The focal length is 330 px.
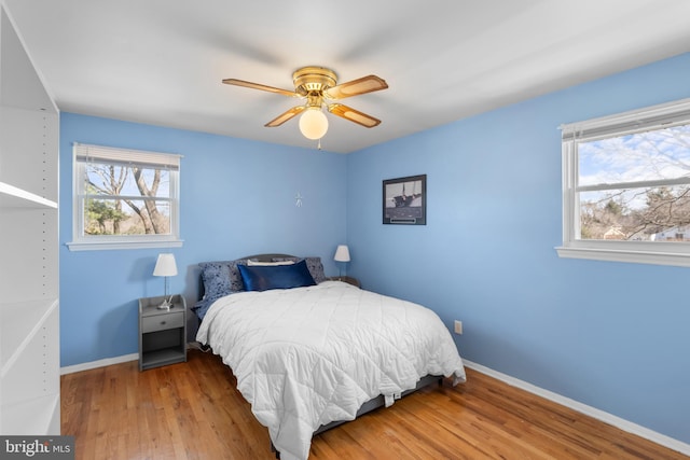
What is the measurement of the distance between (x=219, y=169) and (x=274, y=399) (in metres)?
2.72

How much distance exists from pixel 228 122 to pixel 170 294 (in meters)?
1.91

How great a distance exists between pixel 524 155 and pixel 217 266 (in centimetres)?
316

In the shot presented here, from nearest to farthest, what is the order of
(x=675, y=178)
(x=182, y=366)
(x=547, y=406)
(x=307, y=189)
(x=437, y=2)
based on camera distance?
1. (x=437, y=2)
2. (x=675, y=178)
3. (x=547, y=406)
4. (x=182, y=366)
5. (x=307, y=189)

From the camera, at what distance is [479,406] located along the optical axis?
2500 millimetres

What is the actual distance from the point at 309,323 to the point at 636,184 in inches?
96.6

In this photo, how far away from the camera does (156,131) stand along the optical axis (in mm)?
3449

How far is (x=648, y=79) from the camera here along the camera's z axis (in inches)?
84.4

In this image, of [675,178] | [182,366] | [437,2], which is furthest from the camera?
[182,366]

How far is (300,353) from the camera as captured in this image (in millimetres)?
2023

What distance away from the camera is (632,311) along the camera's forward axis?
2219 mm

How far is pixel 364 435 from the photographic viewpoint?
2.15m

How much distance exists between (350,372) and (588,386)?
5.81ft

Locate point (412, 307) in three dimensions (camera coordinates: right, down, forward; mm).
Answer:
(579, 667, 2844)

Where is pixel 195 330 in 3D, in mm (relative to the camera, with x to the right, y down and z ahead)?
(-1633, 1097, 3621)

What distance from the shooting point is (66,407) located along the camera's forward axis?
2.44m

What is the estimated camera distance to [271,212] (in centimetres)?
419

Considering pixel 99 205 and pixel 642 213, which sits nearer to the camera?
pixel 642 213

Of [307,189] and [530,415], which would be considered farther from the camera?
[307,189]

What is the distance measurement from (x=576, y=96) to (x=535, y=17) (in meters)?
1.11

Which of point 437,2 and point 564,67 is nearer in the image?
point 437,2

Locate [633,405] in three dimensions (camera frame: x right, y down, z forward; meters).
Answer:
(1.93, 1.17, 2.21)

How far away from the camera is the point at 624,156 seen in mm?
2342
